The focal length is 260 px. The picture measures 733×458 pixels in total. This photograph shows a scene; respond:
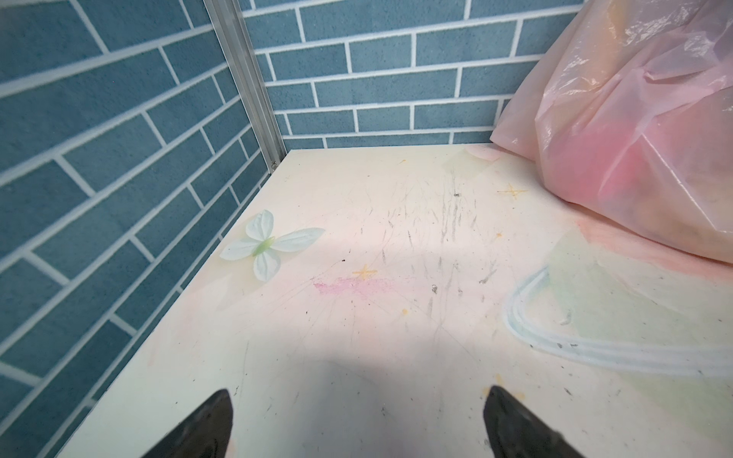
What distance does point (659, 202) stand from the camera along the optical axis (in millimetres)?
206

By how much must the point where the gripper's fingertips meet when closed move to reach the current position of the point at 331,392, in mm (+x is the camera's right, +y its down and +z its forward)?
(-17, 43, 89)

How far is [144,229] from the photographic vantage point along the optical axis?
0.282 meters

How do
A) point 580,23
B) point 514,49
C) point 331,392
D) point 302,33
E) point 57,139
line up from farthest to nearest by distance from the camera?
1. point 302,33
2. point 514,49
3. point 580,23
4. point 57,139
5. point 331,392

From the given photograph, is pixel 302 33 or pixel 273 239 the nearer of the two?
pixel 273 239

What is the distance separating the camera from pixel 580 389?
0.537 ft

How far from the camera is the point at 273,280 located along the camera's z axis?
26.3 cm

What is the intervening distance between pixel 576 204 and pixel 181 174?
46.1 centimetres

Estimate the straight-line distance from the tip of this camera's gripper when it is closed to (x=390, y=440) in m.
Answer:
0.091

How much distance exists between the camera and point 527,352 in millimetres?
182

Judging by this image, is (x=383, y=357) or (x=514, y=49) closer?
(x=383, y=357)

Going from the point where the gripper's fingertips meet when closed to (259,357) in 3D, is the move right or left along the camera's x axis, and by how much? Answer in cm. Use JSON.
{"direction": "left", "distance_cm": 7.8}

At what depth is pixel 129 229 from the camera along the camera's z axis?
26.8 cm

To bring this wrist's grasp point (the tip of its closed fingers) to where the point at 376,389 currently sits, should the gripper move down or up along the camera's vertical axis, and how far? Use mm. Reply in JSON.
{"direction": "down", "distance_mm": 40}

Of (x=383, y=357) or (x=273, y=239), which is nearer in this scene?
(x=383, y=357)

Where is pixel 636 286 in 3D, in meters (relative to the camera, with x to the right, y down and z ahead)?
(0.225, 0.026, 0.206)

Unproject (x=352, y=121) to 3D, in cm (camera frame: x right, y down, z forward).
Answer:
(-0.8, -20.5, 43.9)

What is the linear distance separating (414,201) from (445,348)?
0.176 meters

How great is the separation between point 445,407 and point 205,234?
0.356 m

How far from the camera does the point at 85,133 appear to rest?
0.748 ft

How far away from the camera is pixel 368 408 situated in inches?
6.82

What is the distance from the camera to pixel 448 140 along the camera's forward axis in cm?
42.5

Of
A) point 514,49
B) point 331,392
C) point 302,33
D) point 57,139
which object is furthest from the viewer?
point 302,33

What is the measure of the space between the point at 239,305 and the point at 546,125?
0.350 meters

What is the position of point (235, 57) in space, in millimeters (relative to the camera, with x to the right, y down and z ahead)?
(-180, -268, 381)

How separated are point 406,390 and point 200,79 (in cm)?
41.9

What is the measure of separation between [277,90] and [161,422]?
1.446 feet
